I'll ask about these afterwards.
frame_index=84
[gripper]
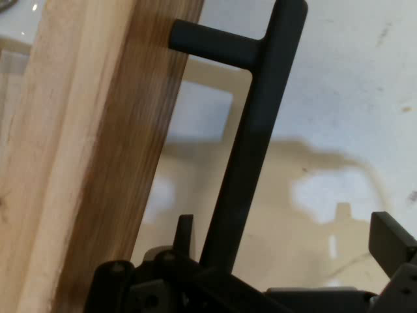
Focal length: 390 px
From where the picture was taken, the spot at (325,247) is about twenty-four centimetres away.
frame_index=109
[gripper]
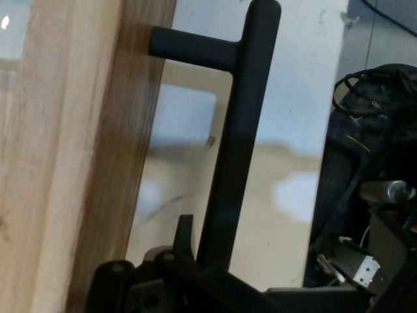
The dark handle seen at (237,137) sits seventeen centimetres from the camera.
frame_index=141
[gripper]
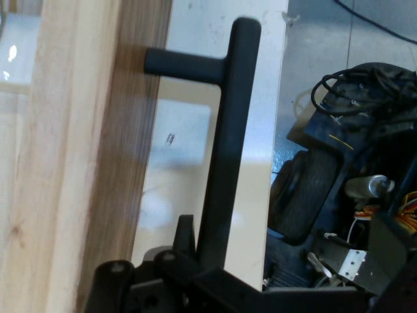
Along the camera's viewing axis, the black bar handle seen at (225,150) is seventeen centimetres out.
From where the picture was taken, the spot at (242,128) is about eighteen centimetres away.
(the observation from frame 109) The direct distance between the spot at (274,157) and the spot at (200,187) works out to five centimetres.
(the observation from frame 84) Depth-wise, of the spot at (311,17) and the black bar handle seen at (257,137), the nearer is the black bar handle seen at (257,137).
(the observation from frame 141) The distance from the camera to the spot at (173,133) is twenty-seven centimetres.
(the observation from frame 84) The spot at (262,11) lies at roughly twenty-five centimetres from the camera.
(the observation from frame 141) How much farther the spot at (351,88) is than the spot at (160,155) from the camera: forty-four centimetres.
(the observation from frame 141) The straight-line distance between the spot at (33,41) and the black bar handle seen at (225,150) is seventeen centimetres.
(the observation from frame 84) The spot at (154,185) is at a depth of twenty-five centimetres.
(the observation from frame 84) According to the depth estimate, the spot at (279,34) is fourteen centimetres from the camera.
